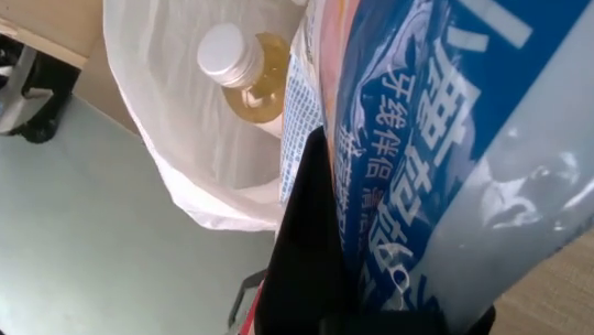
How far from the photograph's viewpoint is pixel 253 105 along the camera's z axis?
247 mm

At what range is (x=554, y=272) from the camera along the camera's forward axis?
26.3 centimetres

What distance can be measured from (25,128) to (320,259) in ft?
6.935

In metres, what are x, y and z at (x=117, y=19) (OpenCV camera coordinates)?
(-0.127, -0.105, 0.256)

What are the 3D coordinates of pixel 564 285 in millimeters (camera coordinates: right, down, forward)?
(201, 89, 258)

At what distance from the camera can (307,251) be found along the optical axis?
7.5cm

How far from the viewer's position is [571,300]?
10.03 inches

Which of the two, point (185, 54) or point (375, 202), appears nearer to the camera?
point (375, 202)

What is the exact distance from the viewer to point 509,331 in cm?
26.8

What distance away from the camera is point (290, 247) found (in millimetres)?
76

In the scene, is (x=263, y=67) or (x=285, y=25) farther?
(x=285, y=25)

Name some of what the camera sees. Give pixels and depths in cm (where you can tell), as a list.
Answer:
- bottle (243,67): 22.2 cm
- snack bag (482,151)
- shopping bag (174,106)

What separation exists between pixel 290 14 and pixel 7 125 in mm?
1867

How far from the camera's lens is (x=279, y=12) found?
0.364 m

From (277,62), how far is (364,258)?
0.194m

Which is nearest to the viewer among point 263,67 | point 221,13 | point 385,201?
point 385,201

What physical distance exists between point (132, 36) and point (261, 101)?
0.105 metres

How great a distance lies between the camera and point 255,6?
0.348 m
